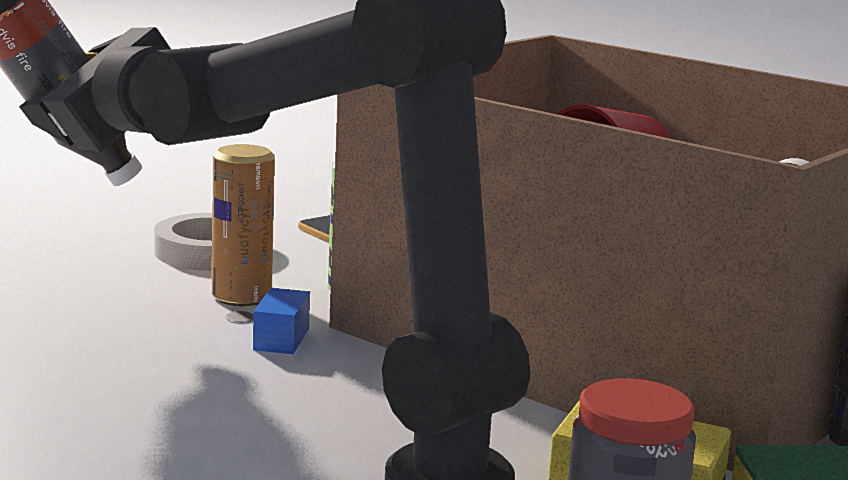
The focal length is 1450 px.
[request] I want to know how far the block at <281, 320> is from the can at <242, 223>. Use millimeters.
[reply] 119
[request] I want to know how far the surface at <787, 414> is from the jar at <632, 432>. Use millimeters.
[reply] 220
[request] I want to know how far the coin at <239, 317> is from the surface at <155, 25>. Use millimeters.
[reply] 1503
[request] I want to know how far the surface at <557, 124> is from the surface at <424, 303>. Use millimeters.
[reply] 227
